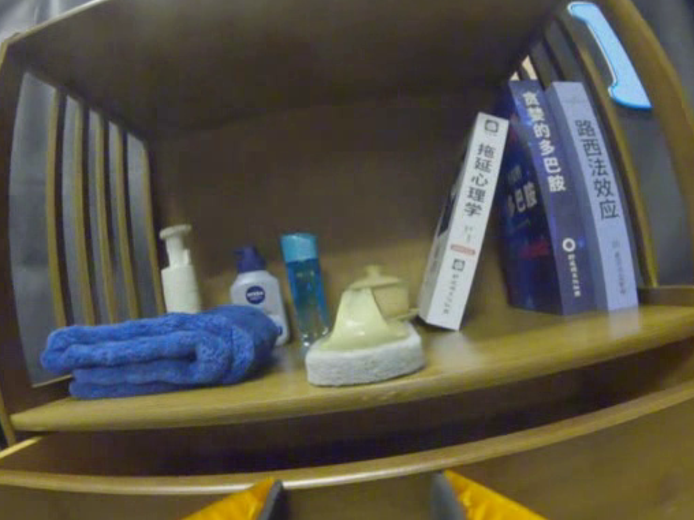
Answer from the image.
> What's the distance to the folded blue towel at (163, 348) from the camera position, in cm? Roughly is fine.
roughly 29 cm
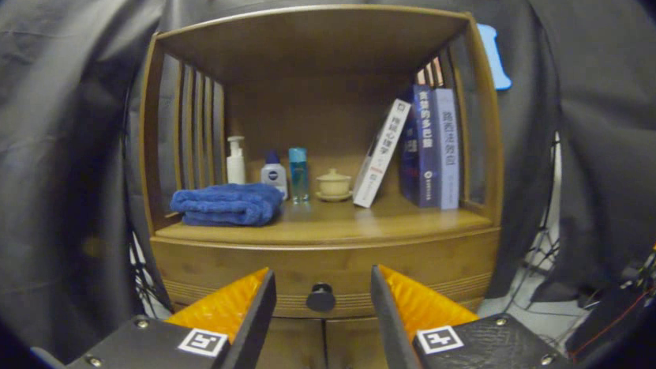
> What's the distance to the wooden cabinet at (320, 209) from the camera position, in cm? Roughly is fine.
roughly 51 cm
